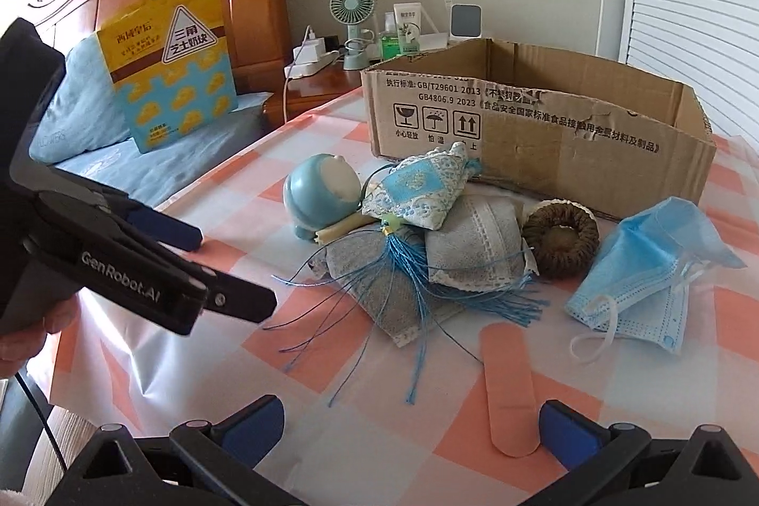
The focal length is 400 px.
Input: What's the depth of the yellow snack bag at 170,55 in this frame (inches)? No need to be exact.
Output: 20 inches
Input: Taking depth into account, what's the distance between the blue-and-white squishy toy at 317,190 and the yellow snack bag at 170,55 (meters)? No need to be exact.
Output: 0.64 meters
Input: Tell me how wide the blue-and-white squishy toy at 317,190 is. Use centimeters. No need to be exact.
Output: 5 centimeters
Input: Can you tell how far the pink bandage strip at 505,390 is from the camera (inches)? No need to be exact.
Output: 6 inches
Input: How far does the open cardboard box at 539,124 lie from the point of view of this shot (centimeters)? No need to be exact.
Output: 22 centimeters
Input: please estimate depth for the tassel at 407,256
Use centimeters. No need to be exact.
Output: 19 centimeters
